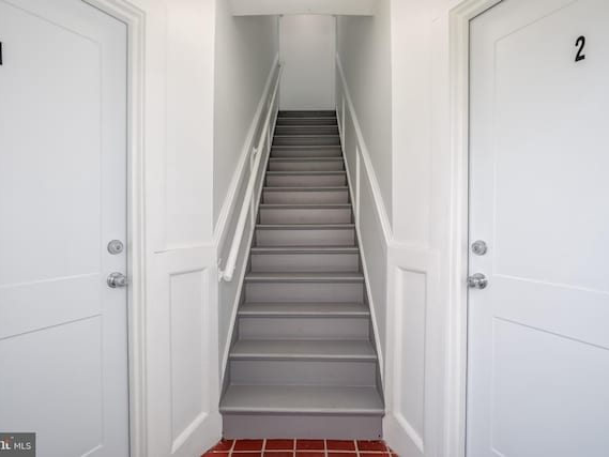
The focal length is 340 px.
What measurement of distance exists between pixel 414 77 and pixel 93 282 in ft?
5.26

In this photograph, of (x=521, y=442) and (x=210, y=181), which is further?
(x=210, y=181)

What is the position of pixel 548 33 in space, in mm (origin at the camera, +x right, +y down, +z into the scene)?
(807, -645, 1139)

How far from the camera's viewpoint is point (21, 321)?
1.13 m

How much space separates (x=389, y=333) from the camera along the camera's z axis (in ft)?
5.69

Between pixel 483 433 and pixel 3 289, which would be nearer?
pixel 3 289

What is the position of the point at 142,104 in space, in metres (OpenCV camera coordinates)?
(-0.65, -0.50, 1.39)

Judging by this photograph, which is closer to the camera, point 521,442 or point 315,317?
point 521,442

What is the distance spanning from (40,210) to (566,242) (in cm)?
174

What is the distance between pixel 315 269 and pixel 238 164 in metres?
0.96

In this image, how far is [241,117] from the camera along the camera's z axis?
240cm

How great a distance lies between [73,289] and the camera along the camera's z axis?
1264mm

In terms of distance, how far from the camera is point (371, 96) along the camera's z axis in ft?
7.20

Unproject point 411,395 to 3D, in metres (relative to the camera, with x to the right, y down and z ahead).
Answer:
(0.49, 0.77, 1.59)

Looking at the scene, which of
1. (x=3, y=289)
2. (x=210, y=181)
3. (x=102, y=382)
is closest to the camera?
(x=3, y=289)

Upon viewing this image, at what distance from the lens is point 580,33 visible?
41.3 inches

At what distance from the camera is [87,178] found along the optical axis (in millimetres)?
1291

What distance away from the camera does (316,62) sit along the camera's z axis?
545 centimetres

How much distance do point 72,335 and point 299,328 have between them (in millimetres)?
1240

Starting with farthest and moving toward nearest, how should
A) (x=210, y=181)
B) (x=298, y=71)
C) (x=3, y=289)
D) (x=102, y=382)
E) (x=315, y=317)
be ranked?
(x=298, y=71), (x=315, y=317), (x=210, y=181), (x=102, y=382), (x=3, y=289)

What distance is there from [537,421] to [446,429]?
34 centimetres

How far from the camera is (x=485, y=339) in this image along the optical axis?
1.36 meters

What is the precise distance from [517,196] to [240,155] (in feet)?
5.50
